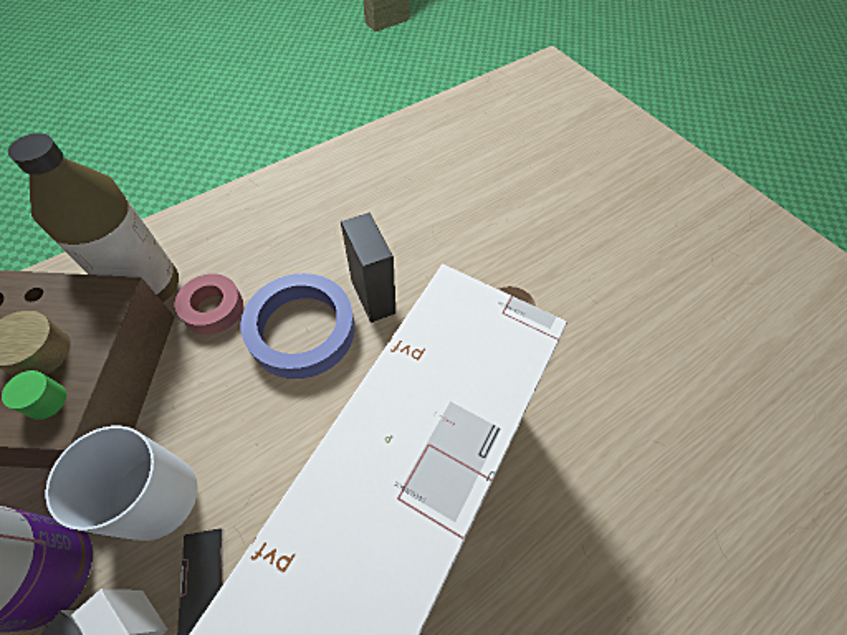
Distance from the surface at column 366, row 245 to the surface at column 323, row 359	112 mm
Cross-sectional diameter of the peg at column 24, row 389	29 mm
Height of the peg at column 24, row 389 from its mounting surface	24 mm
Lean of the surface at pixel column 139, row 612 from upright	0°
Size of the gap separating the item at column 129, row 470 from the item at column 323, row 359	101 mm
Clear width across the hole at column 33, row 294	15 mm
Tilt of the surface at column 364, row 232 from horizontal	0°
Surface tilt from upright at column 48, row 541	0°
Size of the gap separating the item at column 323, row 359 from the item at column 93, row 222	92 mm
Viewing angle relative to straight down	30°
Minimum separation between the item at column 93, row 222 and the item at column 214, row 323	19 mm
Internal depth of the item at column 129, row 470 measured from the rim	77 mm
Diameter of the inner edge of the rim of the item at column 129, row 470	65 mm
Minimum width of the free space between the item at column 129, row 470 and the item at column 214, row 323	120 mm
